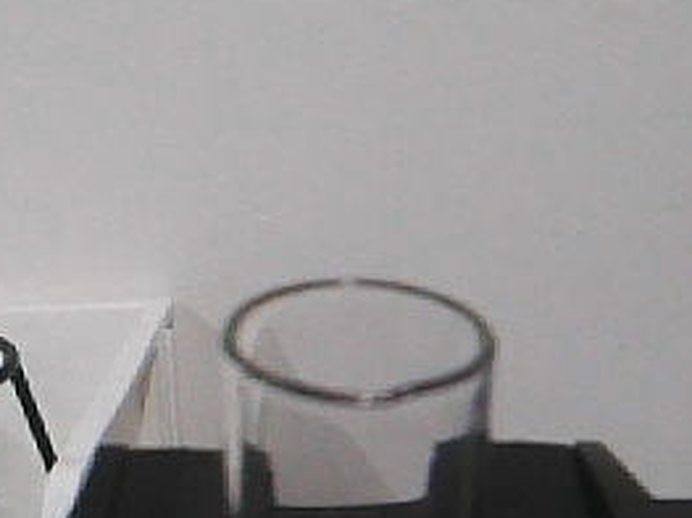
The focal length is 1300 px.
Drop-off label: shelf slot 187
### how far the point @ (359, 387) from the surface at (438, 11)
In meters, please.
0.499 m.

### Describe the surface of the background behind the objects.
It is a plain, pale grey surface with no obvious pattern.

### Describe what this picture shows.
A clear, open-topped round container stands in front of a plain pale grey background, with dark gripper parts along the bottom and a white-edged object and a thin black item at the left.

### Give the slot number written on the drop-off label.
The slot number is 187.

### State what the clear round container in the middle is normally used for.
It is normally used for holding liquids, such as a drink.

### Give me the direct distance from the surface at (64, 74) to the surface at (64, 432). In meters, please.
0.167 m.

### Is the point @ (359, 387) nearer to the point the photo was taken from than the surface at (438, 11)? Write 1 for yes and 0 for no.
1

